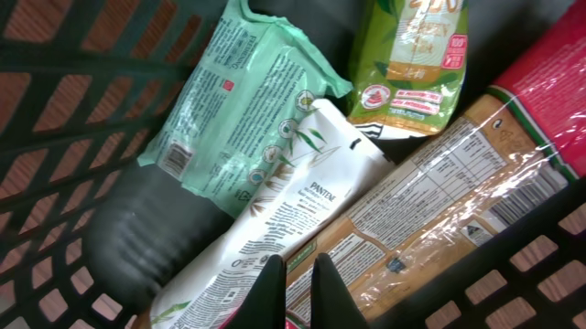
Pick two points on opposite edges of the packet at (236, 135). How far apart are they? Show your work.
Real size: about 11.3 cm
Opposite edges: (203, 195), (298, 29)
Size in pixels = sqrt((298 - 203)^2 + (195 - 29)^2) = 191 px
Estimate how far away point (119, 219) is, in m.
0.225
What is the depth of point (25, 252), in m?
0.163
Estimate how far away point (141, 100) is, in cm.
14.7
